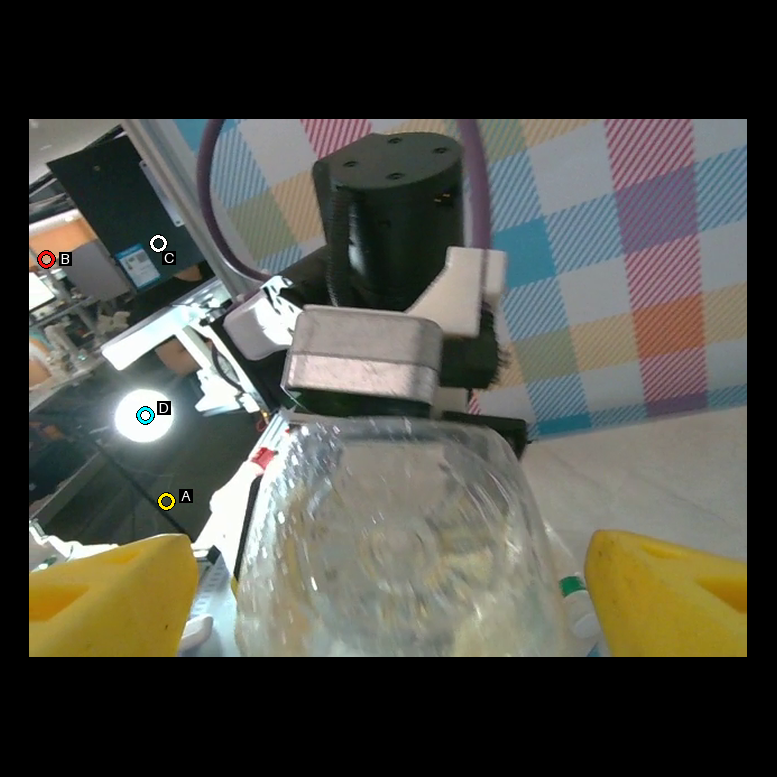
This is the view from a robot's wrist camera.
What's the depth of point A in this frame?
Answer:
The depth is 255.0 centimeters.
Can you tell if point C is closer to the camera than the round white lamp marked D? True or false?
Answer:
true
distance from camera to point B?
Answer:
It's roughly 319.1 centimeters from the lens.
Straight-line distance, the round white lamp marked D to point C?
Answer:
They're about 54.9 centimeters apart.
